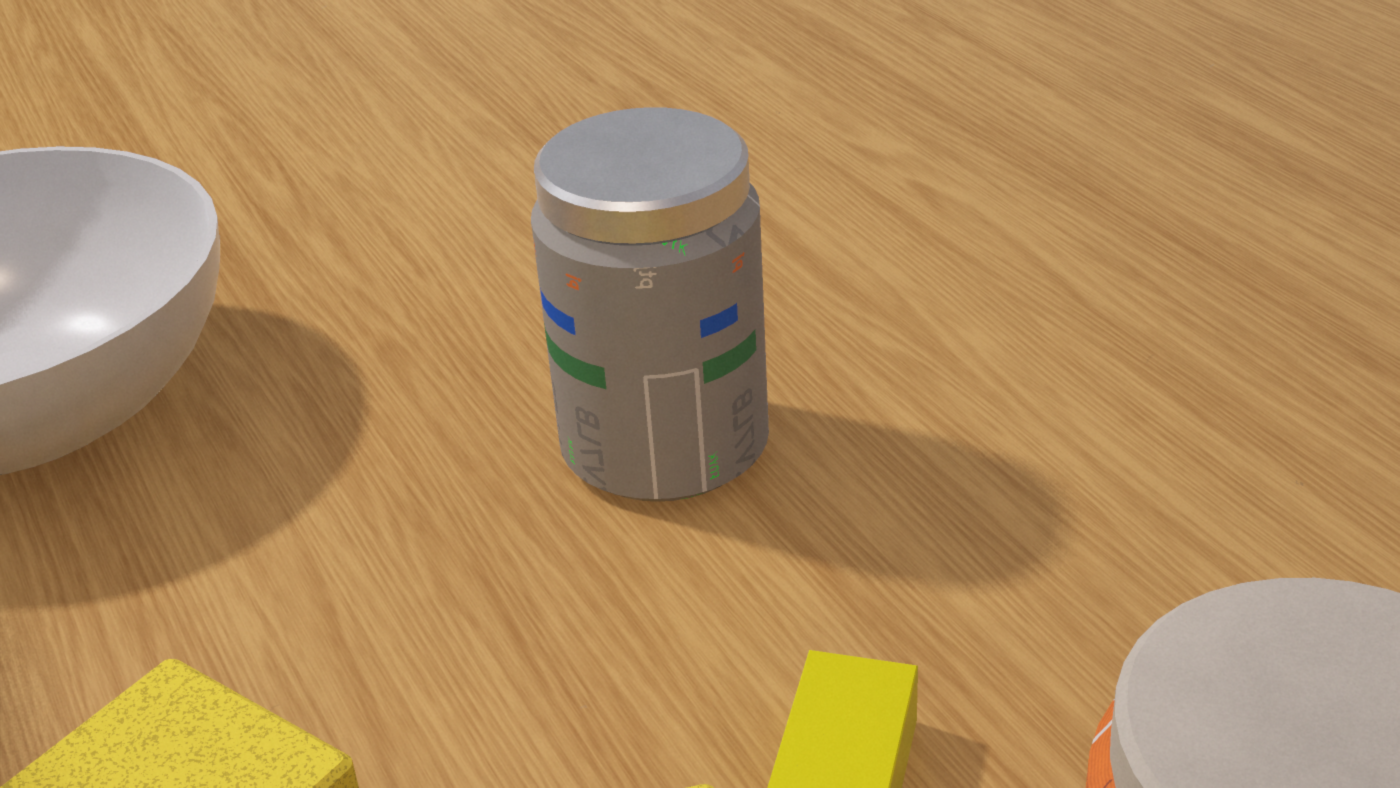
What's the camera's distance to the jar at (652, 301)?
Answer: The jar at (652, 301) sits about 0.530 meters away.
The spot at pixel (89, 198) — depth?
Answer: Maybe 0.689 meters.
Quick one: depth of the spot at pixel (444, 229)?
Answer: That's 0.744 meters.
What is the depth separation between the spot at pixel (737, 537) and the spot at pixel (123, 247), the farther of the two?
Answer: 0.122 meters, approximately.
